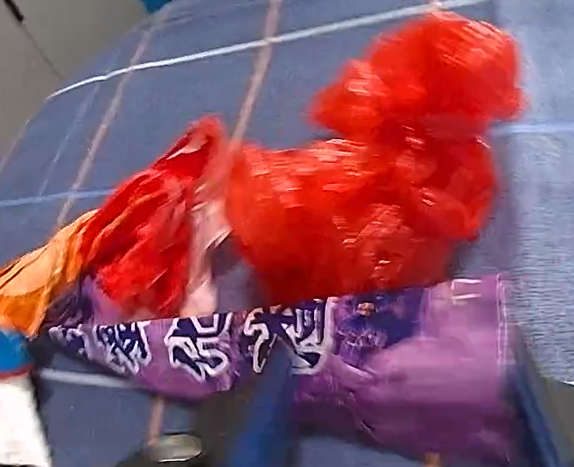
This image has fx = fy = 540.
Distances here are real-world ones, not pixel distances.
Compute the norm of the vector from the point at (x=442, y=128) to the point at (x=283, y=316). About 6.0 centimeters
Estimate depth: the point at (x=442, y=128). About 12.9 centimeters
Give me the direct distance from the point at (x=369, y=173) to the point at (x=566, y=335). About 6.7 centimeters
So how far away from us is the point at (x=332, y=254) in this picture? About 13.2 centimeters
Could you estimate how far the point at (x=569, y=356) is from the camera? About 12.3 centimeters
